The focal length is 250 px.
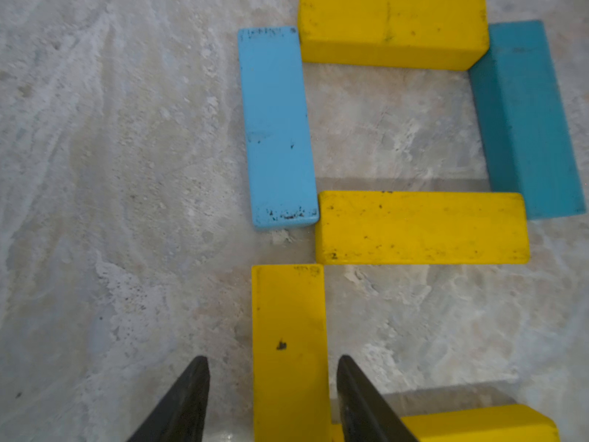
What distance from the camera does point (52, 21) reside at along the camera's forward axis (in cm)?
11.7

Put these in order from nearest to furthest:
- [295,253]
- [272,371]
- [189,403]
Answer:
[189,403]
[272,371]
[295,253]

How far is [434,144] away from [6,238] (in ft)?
0.685

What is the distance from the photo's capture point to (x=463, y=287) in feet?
0.412

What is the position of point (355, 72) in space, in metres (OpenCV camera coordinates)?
(0.031, -0.072, 0.134)

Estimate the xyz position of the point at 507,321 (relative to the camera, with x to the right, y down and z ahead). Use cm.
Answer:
(10.1, 4.5, 12.6)

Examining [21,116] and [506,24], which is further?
[506,24]

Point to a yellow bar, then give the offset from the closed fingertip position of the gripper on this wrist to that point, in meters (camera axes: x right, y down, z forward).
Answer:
[288, 325], offset (0.005, -0.012, 0.005)

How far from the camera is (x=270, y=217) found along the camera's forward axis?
104 mm

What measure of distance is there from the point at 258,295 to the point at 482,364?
109 millimetres

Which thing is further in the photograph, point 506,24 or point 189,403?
point 506,24

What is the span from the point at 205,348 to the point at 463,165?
0.151 m

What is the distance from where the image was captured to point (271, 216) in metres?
0.104

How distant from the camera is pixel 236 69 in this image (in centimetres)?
12.6

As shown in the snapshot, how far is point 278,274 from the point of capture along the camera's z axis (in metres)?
0.101

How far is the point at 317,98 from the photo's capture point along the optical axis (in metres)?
0.129

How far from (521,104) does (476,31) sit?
0.038 m

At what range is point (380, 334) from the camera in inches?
4.63
